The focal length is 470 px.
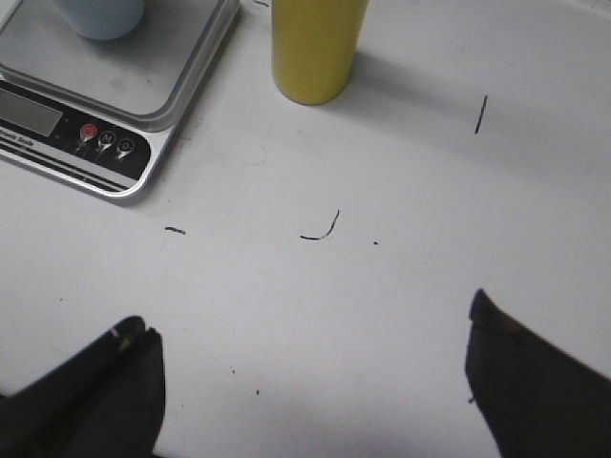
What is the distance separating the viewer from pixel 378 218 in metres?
0.357

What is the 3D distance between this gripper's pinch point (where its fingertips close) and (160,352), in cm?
3.8

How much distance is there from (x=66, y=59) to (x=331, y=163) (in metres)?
0.206

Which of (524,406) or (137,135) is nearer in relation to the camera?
(524,406)

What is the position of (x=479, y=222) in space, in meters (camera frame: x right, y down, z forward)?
(0.136, 0.004, 0.362)

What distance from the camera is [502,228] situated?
0.362 metres

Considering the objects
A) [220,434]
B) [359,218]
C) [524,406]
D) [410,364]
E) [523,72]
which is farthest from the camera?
[523,72]

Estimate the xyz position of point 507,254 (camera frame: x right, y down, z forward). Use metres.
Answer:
(0.154, 0.027, 0.355)

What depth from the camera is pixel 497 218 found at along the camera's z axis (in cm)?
36.4

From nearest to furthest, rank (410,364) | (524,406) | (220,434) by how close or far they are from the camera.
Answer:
(524,406) < (220,434) < (410,364)

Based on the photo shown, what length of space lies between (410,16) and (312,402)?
0.328m

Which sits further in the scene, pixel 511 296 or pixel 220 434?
pixel 511 296

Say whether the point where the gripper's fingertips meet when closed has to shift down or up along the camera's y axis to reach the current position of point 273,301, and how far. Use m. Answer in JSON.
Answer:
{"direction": "down", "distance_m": 0.028}

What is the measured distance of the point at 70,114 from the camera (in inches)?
13.45

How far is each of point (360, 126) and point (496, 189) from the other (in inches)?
4.65

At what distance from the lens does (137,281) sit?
33.1 cm

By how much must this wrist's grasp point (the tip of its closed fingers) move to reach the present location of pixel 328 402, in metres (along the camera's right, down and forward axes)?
(0.015, 0.091, 0.199)

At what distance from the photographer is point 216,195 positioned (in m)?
0.354

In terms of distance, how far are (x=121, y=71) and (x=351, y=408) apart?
28.4 centimetres

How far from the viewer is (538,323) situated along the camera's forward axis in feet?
1.119

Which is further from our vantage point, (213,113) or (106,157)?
(213,113)

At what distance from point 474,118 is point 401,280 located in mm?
152

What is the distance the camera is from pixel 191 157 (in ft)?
1.185

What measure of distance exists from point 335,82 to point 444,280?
170 millimetres

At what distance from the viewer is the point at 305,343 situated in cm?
32.6

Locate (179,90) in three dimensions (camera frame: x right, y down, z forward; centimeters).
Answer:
(-8.8, -9.1, 33.8)

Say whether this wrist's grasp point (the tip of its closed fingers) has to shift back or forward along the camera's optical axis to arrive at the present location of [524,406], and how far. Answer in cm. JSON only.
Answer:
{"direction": "back", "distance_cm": 2.7}
